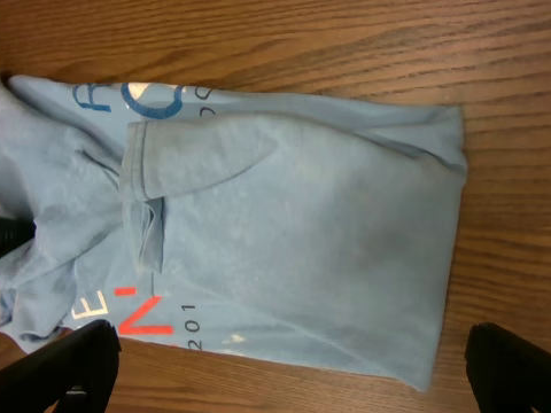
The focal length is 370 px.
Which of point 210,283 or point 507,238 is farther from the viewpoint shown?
point 210,283

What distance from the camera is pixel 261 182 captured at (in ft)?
0.875

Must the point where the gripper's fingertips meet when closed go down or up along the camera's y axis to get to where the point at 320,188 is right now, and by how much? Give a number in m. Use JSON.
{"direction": "up", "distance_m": 0.047}

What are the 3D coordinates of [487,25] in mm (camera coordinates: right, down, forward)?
(120, -103, 204)

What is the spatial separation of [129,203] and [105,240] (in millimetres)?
72

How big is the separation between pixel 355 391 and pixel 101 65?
1.066 feet

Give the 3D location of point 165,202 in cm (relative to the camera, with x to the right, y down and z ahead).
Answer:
(-8.2, -0.3, 28.5)

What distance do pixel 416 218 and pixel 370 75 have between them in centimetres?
9.6

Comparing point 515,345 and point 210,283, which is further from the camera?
point 210,283

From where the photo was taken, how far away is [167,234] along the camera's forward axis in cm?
29.1

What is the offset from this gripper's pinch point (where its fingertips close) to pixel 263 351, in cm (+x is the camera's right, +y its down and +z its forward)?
(-1.3, 8.0, 20.0)

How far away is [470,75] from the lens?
212 millimetres

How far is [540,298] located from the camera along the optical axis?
22.0 centimetres

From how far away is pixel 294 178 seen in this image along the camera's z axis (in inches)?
10.27

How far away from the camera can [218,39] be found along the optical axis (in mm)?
265

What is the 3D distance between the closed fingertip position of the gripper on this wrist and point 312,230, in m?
0.172

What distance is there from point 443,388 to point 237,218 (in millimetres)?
188

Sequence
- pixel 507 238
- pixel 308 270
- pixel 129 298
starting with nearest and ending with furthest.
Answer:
pixel 507 238, pixel 308 270, pixel 129 298

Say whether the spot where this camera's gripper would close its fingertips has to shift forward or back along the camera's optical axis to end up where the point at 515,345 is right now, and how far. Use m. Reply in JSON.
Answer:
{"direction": "back", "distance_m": 0.020}

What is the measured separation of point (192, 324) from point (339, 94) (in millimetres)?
217

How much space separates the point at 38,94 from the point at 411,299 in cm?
33.6

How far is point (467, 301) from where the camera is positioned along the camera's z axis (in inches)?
9.28

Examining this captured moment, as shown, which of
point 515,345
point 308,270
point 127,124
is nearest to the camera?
point 515,345

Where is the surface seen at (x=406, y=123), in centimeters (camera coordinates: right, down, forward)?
(8.3, -5.2, 23.0)

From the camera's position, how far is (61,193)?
31.1 cm

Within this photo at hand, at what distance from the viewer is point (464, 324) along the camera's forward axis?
23.9 cm

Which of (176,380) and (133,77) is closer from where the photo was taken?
(133,77)
